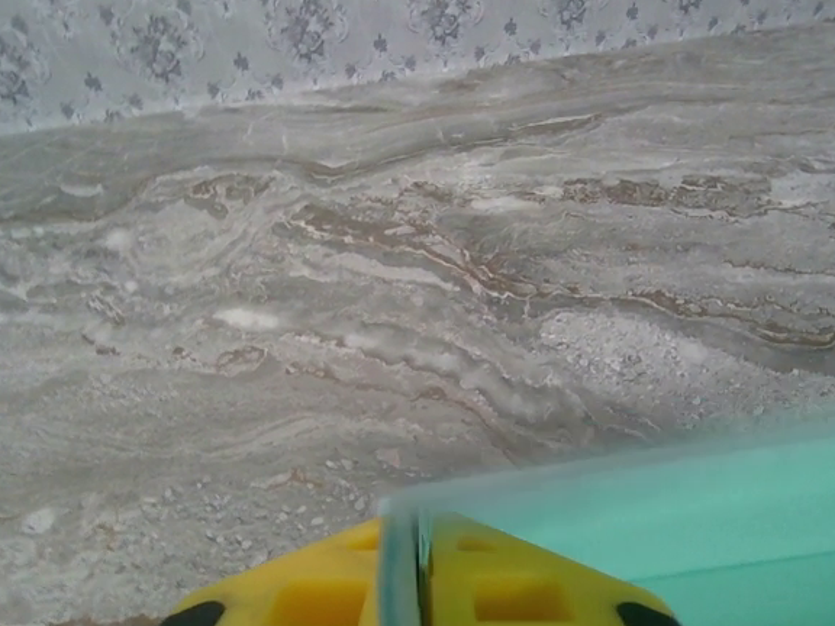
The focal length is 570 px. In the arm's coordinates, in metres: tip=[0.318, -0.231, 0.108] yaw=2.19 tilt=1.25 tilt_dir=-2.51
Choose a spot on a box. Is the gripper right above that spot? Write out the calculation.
Box: pixel (666, 522)
Going straight down, the gripper lands: below the image
Offset right in the image ~ 0.071 m
Offset up in the image ~ 0.040 m
Image right, in the arm's axes = (cos(yaw), sin(yaw)) = (cos(2.19), sin(2.19)) = (-0.580, 0.814)
Image up, in the arm's axes = (-sin(yaw), cos(yaw)) = (-0.814, -0.580)
Move = offset right * image right + offset up * image up = 0.071 * (-0.580, 0.814) + 0.040 * (-0.814, -0.580) = (-0.074, 0.035) m
Target = tip + move = (0.318, -0.231) + (-0.074, 0.035) = (0.244, -0.196) m
Length of the move = sqrt((-0.074)**2 + 0.035**2) = 0.082 m
Lined up (within 0.02 m)? 0.082 >= 0.02, so no
